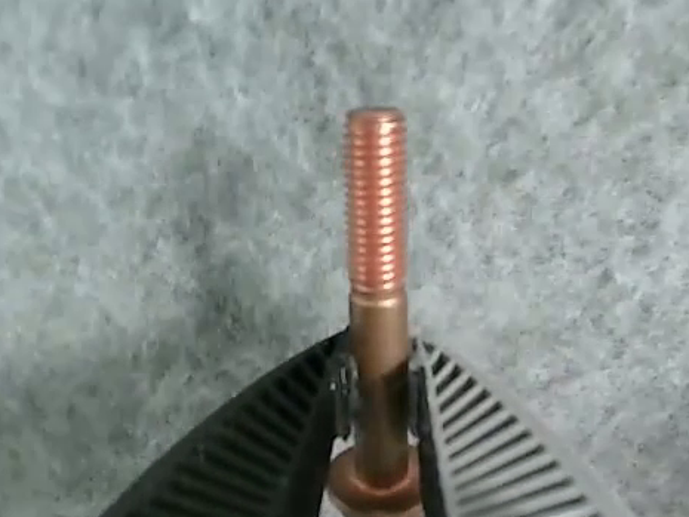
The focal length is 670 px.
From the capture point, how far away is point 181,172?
16.0 cm

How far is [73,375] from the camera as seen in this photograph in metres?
0.183

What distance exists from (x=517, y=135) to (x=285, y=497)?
0.104 m

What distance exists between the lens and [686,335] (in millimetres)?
185

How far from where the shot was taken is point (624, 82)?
0.153 meters

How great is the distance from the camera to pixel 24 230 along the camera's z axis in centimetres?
16.5

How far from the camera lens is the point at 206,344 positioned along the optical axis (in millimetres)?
180

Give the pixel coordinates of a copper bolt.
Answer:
[375, 225]

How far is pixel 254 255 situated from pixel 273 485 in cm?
8.5

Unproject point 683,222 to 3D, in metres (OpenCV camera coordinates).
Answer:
(0.088, -0.009, 0.170)

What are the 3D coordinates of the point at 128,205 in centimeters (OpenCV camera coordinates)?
(-5.1, -1.3, 16.3)

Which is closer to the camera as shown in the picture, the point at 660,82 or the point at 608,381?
the point at 660,82

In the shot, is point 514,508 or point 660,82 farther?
point 660,82

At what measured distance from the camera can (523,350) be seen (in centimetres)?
18.4

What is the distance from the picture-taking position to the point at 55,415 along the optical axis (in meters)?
0.188

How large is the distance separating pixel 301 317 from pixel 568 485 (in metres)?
0.100

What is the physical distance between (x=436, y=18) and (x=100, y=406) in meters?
0.134

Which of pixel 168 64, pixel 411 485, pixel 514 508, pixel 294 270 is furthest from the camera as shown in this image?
pixel 294 270
